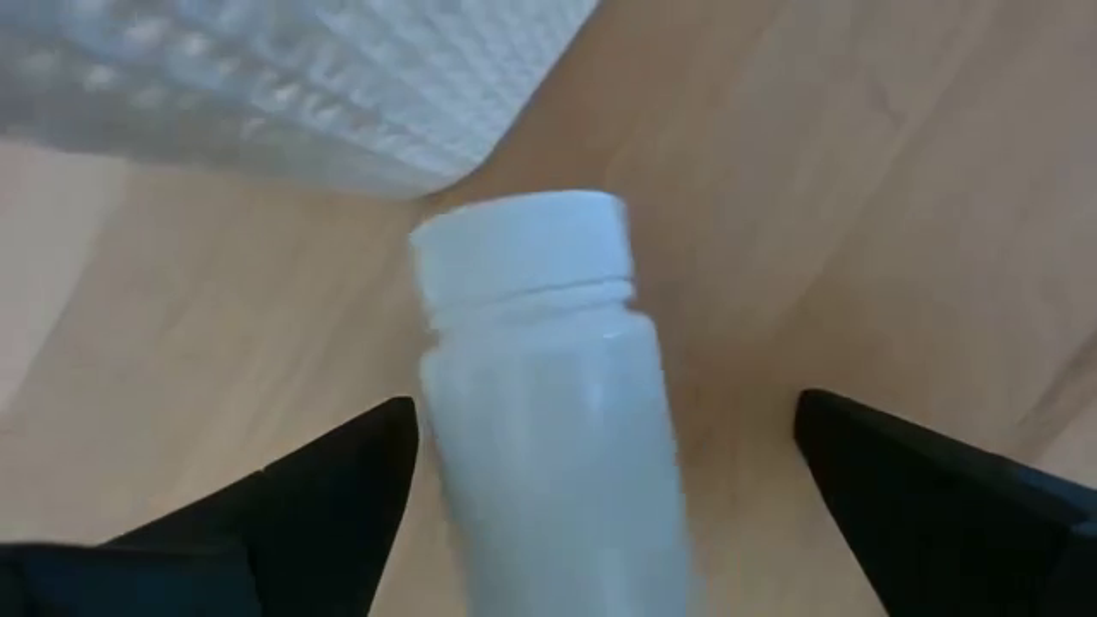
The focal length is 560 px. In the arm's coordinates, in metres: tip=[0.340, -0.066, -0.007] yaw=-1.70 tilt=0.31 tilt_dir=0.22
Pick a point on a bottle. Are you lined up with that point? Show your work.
Bottle: at (545, 403)
Going straight down, the gripper lands at: (604, 410)
Gap right in the image ≈ -0.008 m
Gap up in the image ≈ 0.007 m
Image right, in the arm's axes = (cos(yaw), sin(yaw)) = (cos(-1.70), sin(-1.70)) = (-0.129, -0.992)
Image up, in the arm's axes = (-sin(yaw), cos(yaw)) = (0.992, -0.129)
Move = gap right × image right + gap up × image up = -0.008 × (-0.129, -0.992) + 0.007 × (0.992, -0.129) = (0.008, 0.007) m
Goal = tip + move = (0.340, -0.066) + (0.008, 0.007) = (0.348, -0.059) m
Distance to move = √(0.008² + 0.007²) = 0.011 m
Lined up (within 0.02 m)? 0.011 < 0.02, so yes
